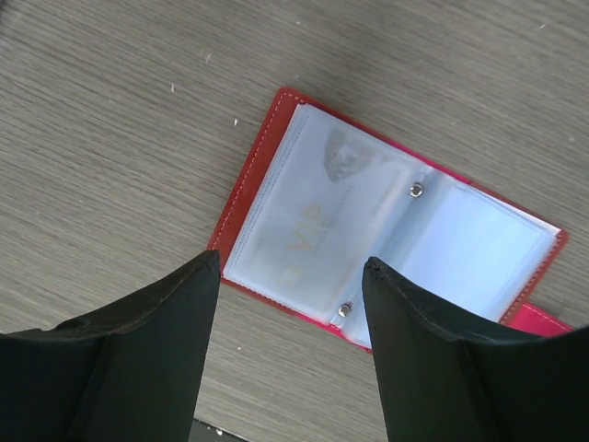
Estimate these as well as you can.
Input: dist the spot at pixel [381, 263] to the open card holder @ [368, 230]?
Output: 0.045 m.
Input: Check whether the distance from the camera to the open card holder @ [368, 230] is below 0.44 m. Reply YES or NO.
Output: YES.
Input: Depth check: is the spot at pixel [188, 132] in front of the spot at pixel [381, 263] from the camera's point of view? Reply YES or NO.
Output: NO.
